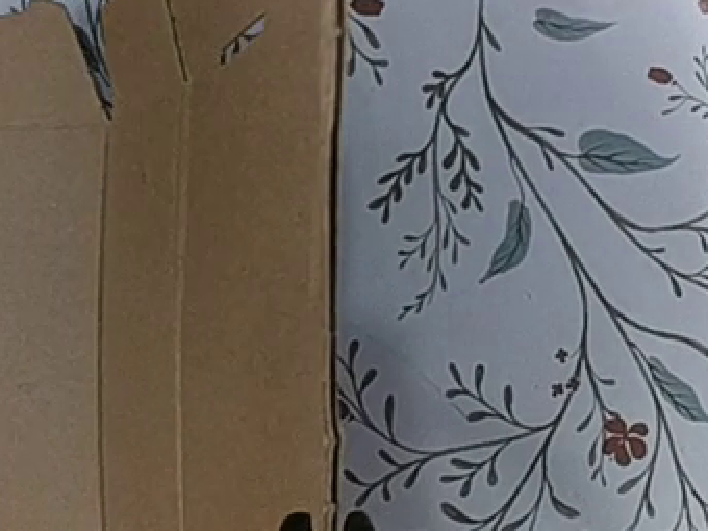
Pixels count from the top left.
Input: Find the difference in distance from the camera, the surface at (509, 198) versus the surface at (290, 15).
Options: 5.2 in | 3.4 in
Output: 3.4 in
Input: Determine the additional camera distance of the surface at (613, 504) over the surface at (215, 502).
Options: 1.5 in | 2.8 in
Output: 1.5 in
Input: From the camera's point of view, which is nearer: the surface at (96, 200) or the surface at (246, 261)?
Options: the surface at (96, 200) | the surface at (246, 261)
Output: the surface at (246, 261)
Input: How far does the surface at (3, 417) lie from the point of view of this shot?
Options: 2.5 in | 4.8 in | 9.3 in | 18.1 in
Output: 9.3 in
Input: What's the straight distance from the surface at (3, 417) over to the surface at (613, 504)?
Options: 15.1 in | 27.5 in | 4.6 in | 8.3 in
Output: 8.3 in
